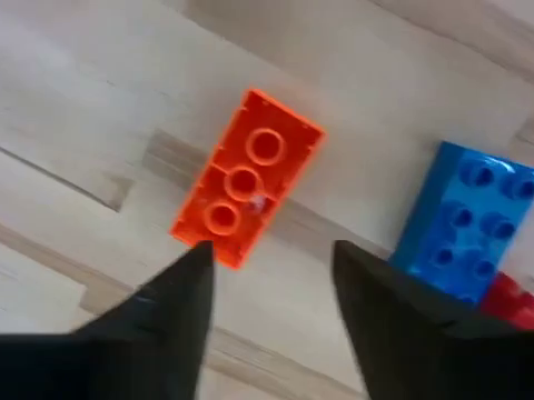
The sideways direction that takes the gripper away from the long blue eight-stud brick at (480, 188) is left.
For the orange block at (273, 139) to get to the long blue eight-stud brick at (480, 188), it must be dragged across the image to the right.
